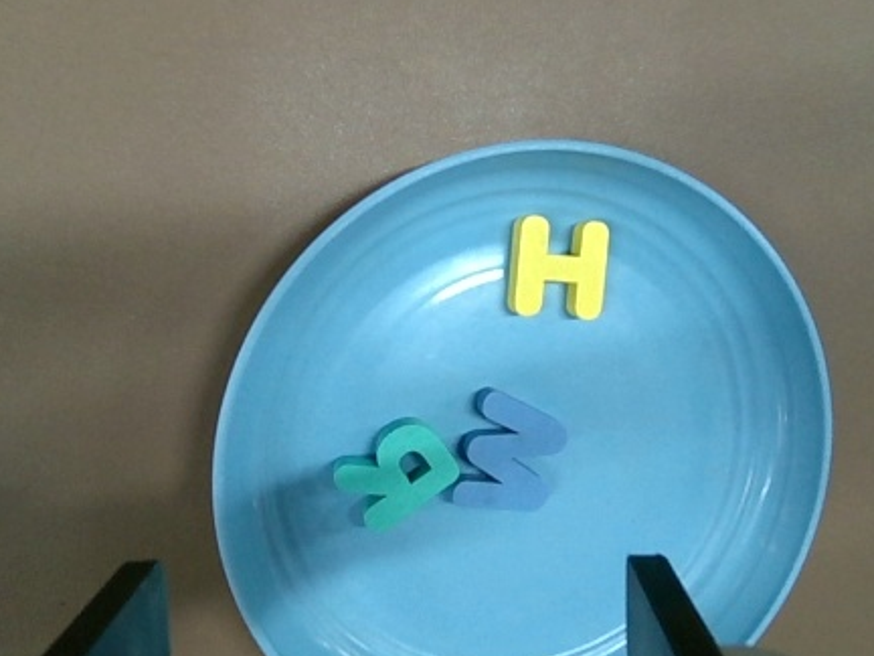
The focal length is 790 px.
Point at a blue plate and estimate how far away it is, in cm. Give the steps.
Pixel: (456, 634)
Endpoints: (215, 452), (828, 452)
Size in the image = 828 − 215 = 613 px
Real size ≈ 19.5 cm
Depth = focal length × real size ÷ size in the image = 790 × 19.5 ÷ 613 = 25.1 cm
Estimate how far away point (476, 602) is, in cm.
25.7
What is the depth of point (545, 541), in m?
0.262
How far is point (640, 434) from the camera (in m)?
0.266
